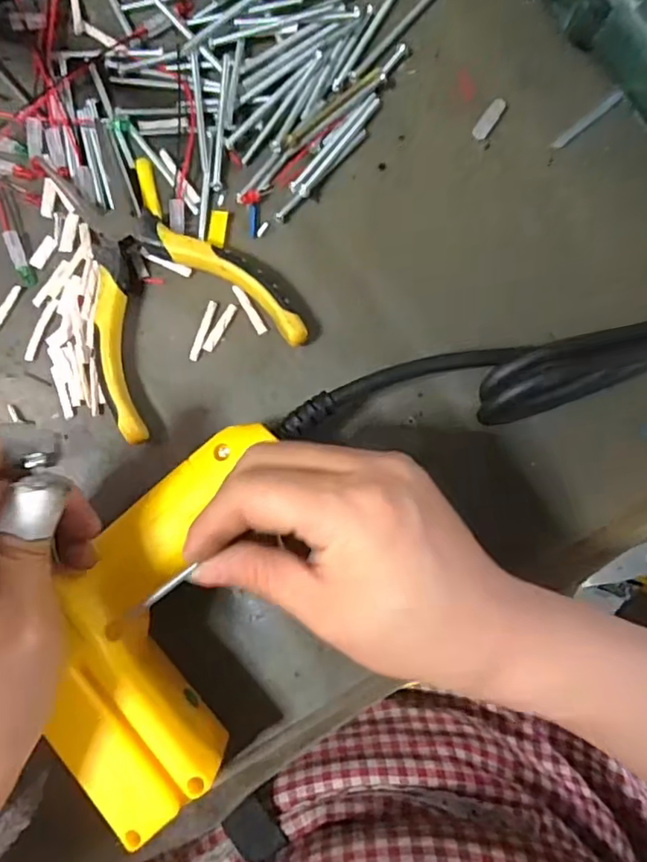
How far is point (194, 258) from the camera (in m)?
0.268
